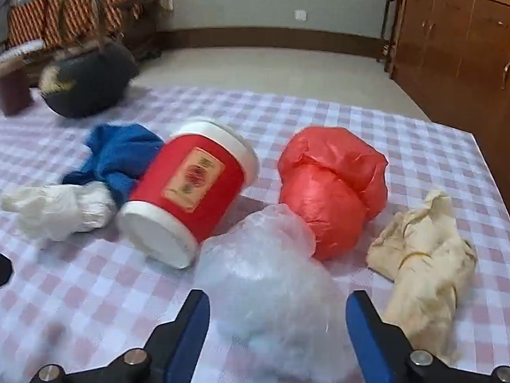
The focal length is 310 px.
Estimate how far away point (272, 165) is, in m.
0.271
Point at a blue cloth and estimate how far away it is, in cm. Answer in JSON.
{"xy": [123, 151], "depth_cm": 21.1}
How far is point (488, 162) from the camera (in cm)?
99.2
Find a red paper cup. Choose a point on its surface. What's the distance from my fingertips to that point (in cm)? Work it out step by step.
Where the fingertips would meet: at (279, 301), depth ≈ 12.9 cm
Red paper cup: at (204, 164), depth ≈ 17.6 cm
Ahead = object depth − fingertip depth = 17.6 − 12.9 = 4.7 cm
Right of the fingertips ≈ -4.3 cm
Down from the fingertips ≈ -6.7 cm
Distance = √(ahead² + right² + down²) = √(4.7² + (-4.3)² + (-6.7)²) = 9.2 cm
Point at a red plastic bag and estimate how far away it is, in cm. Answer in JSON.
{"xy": [332, 176], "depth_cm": 19.0}
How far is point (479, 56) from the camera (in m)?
0.947
